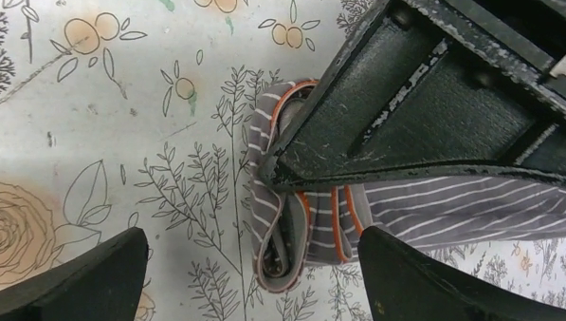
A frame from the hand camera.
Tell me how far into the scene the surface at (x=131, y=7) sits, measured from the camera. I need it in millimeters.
156mm.

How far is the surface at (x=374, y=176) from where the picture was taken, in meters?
0.142m.

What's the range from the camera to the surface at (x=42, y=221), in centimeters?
14.1cm.

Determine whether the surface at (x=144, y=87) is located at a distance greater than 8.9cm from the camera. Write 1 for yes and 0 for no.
1

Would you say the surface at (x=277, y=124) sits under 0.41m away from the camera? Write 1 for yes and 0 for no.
1

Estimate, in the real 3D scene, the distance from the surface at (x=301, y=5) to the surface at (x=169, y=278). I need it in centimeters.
13.6cm.

